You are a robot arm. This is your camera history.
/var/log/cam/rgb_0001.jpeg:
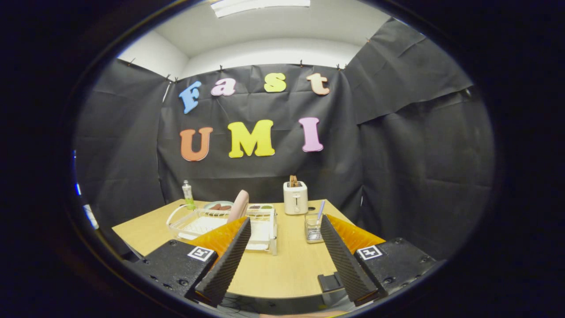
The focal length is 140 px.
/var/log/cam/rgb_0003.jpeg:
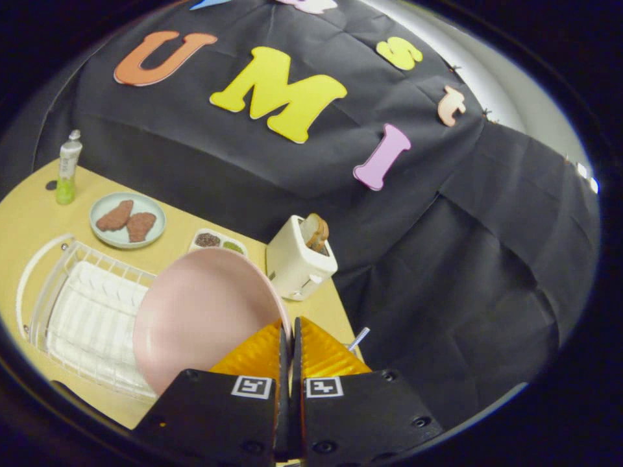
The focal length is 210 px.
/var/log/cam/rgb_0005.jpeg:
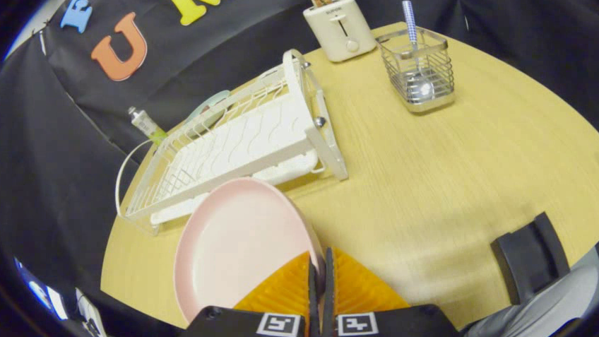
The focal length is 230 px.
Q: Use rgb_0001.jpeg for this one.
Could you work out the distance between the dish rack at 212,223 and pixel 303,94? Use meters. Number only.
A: 1.221
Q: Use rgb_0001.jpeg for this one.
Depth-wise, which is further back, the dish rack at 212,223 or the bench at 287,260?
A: dish rack
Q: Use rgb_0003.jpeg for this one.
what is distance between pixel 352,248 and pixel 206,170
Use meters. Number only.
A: 0.729
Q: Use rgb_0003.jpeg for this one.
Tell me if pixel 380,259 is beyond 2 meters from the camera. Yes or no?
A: no
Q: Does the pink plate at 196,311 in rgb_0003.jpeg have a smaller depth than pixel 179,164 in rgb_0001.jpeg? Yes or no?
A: yes
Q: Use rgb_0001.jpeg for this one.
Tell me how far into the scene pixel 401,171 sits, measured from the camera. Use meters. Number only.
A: 0.624
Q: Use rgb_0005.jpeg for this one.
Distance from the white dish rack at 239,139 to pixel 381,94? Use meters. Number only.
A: 0.286
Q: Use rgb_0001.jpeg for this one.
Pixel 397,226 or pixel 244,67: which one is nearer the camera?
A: pixel 397,226
